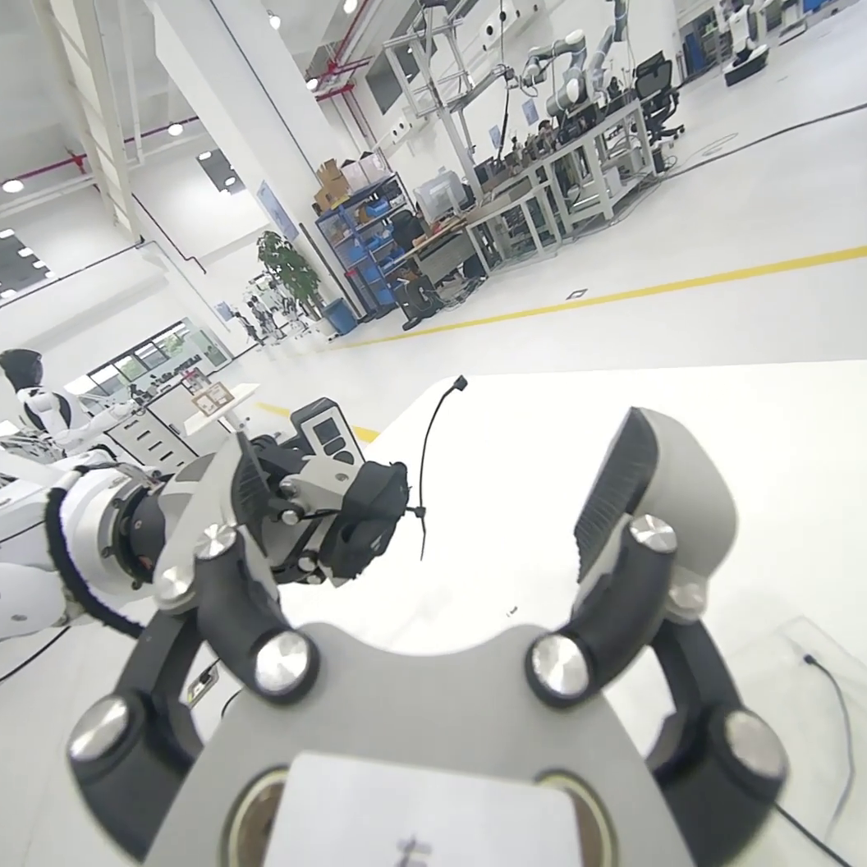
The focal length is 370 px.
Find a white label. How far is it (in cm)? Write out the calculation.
Location: (346, 811)
Endpoints: (278, 809), (573, 809)
Size in the image = 573 - 278 = 295 px
Actual size ≈ 3.7 cm
Depth = focal length · actual size / size in the image = 370 · 3.7 / 295 = 4.6 cm
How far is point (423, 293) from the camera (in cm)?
413.1
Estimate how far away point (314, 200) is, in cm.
467.2
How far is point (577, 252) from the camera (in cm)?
336.9
